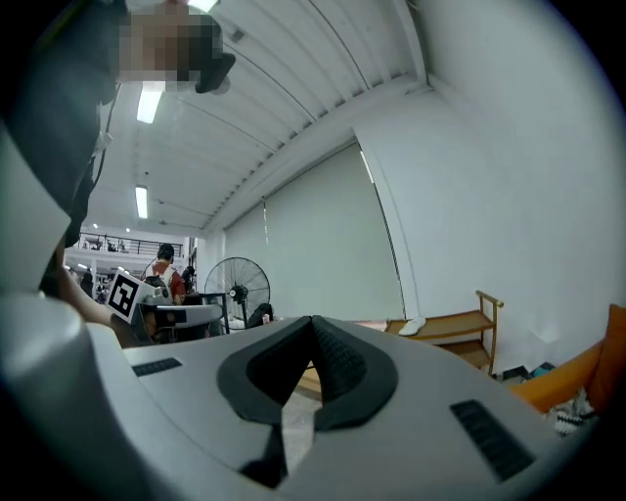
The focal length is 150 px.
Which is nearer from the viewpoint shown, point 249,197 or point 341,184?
point 341,184

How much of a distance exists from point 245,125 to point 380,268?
2507 mm

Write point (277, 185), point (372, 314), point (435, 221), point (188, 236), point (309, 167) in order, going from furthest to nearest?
1. point (188, 236)
2. point (277, 185)
3. point (309, 167)
4. point (372, 314)
5. point (435, 221)

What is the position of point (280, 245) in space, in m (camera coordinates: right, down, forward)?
(-0.496, -0.060, 2.200)

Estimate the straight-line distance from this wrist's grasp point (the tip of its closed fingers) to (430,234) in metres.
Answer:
1.243

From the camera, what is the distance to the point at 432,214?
3.110ft

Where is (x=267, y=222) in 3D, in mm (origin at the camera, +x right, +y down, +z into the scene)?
(-784, -456, 2464)

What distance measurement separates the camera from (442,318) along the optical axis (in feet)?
2.679

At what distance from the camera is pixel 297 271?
6.365ft

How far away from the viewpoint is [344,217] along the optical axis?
5.360 ft

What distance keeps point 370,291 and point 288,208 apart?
1623mm

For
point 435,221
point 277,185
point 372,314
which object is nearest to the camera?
point 435,221

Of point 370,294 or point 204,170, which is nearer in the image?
point 370,294

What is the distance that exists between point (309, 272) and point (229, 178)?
2347 mm

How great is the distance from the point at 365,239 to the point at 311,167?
53.75 inches

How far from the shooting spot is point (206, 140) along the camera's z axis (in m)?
1.618

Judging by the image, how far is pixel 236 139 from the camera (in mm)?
1772

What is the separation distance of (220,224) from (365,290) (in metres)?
3.579

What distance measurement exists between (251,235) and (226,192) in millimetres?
1144

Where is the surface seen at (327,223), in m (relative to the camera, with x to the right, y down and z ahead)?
(0.170, -0.308, 1.763)

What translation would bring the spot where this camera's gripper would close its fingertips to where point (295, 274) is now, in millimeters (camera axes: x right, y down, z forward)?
(-223, 287, 1848)

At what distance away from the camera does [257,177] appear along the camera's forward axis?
7.691 ft

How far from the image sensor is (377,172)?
1268 mm

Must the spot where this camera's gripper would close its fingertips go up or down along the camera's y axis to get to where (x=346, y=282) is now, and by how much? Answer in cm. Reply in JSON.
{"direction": "down", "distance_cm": 30.0}

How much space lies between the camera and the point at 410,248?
1.034 metres

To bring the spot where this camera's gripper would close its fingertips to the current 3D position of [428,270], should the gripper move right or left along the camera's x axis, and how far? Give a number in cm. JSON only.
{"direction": "right", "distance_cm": 86.6}

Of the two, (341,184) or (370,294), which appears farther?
(341,184)
